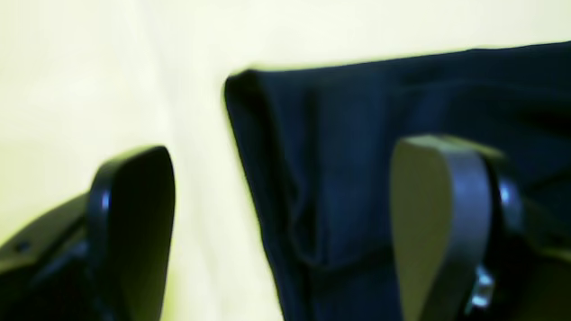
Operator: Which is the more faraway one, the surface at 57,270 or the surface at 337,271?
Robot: the surface at 337,271
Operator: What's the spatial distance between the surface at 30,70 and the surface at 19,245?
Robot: 10.6 centimeters
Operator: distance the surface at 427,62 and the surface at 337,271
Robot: 13.6 centimeters
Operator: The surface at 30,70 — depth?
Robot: 16.9 centimeters
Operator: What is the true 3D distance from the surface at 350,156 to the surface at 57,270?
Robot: 17.3 centimeters
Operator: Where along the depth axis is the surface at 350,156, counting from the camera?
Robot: 23.5 centimeters
